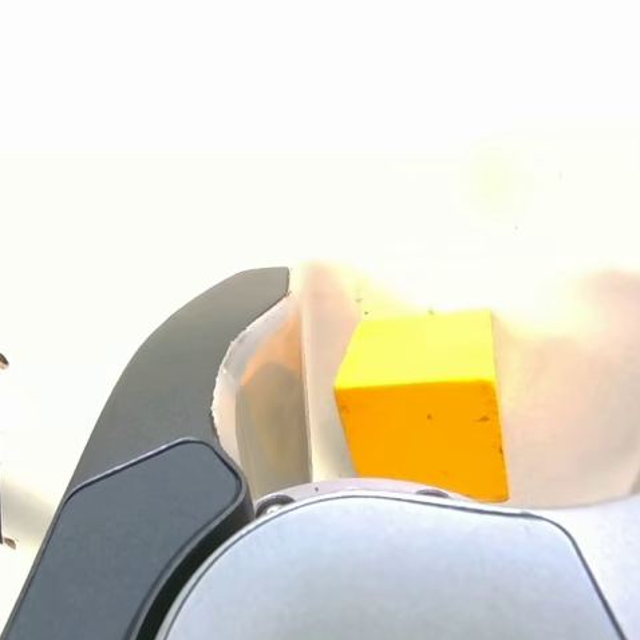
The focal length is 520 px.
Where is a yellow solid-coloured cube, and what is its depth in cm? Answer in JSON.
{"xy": [415, 391], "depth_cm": 12.9}
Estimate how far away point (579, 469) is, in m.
0.172
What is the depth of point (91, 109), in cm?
16.2
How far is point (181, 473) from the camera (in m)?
0.070
